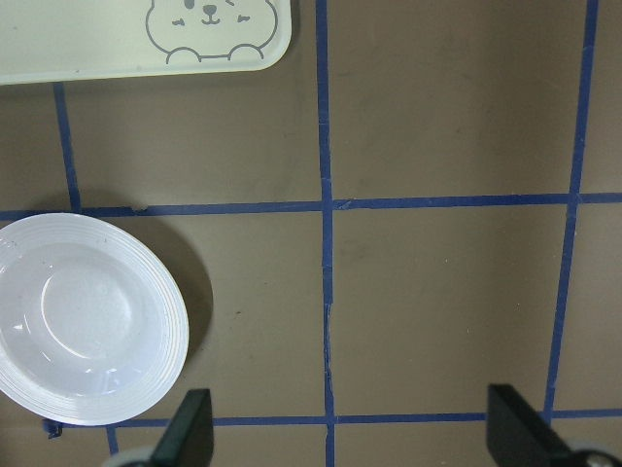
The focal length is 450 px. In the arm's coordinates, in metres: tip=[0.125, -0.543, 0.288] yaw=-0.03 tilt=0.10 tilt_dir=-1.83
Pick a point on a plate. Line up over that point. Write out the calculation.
Plate: at (83, 317)
Where the gripper would land: (332, 238)
Gap right in the image ≈ -0.256 m
Gap up in the image ≈ -0.079 m
Image right, in the arm's axes = (cos(yaw), sin(yaw)) = (cos(-0.03), sin(-0.03)) = (1.000, -0.030)
Image up, in the arm's axes = (-sin(yaw), cos(yaw)) = (0.030, 1.000)
Move = gap right * image right + gap up * image up = -0.256 * (1.000, -0.030) + (-0.079) * (0.030, 1.000) = (-0.258, -0.071) m
New position = tip + move = (0.125, -0.543) + (-0.258, -0.071) = (-0.133, -0.614) m
Distance to move = sqrt((-0.258)^2 + (-0.071)^2) = 0.268 m
Lined up before the move (within 0.02 m)? 0.268 >= 0.02, so no
